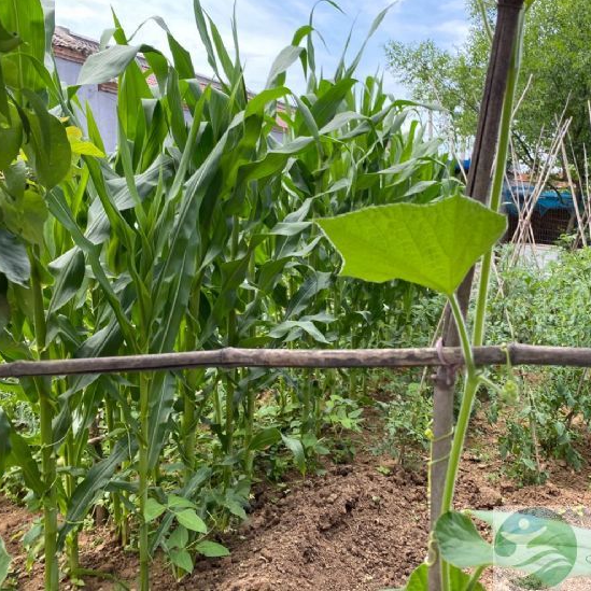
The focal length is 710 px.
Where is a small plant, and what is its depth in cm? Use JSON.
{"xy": [406, 423], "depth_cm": 294.3}
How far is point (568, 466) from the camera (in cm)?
319.2
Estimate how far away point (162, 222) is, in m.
2.26
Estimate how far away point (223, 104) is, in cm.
242.0
